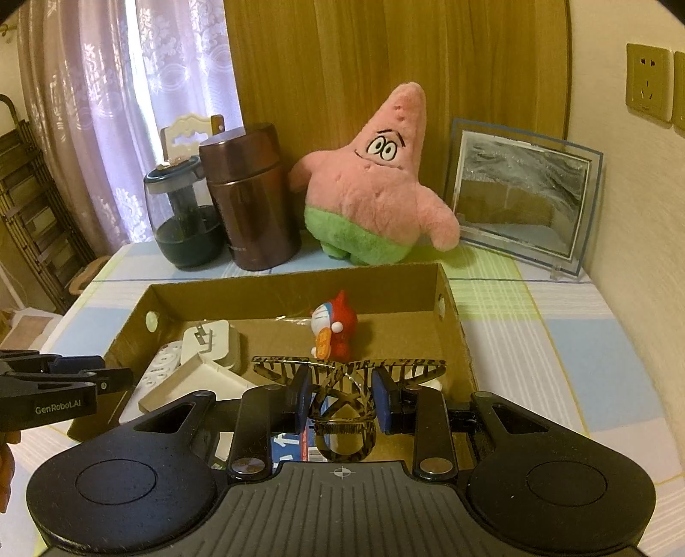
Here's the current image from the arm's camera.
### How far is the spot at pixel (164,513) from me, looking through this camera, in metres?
around 0.039 m

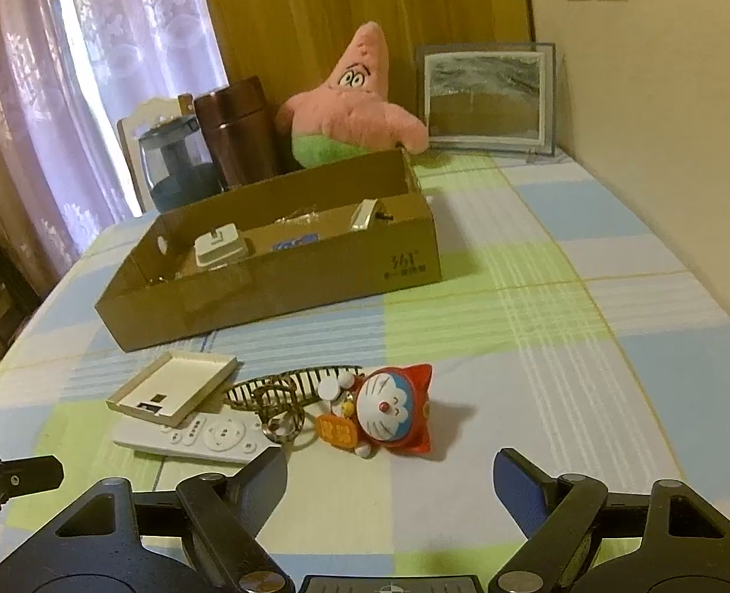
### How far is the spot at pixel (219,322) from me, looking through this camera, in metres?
around 0.399 m

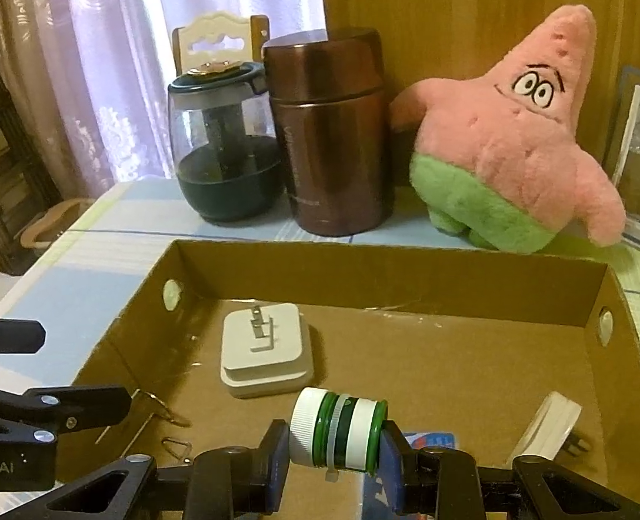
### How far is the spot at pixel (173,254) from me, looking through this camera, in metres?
around 0.340 m

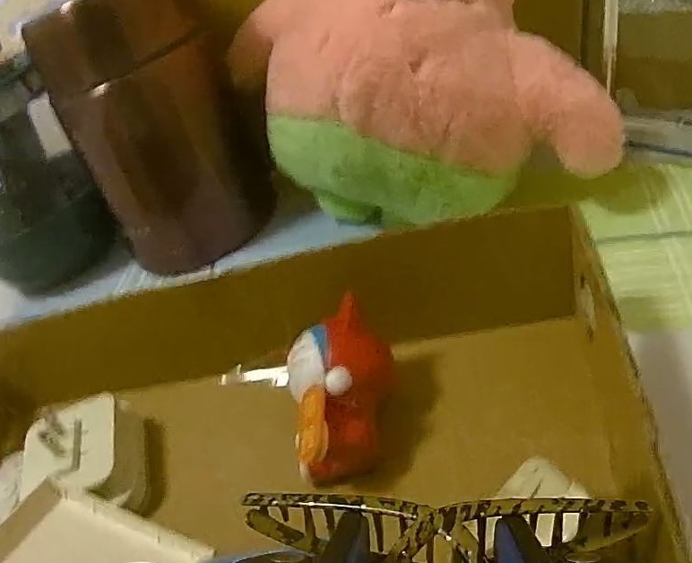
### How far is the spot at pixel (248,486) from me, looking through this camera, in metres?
around 0.279 m

